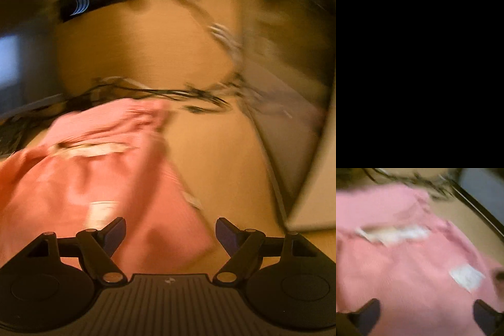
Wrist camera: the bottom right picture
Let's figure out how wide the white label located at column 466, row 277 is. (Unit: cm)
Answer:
about 5.0 cm
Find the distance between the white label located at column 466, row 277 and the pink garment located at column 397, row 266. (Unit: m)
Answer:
about 0.111 m
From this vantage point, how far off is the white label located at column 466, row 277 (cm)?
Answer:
about 30.5 cm
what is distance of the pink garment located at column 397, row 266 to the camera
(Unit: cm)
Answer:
about 27.4 cm
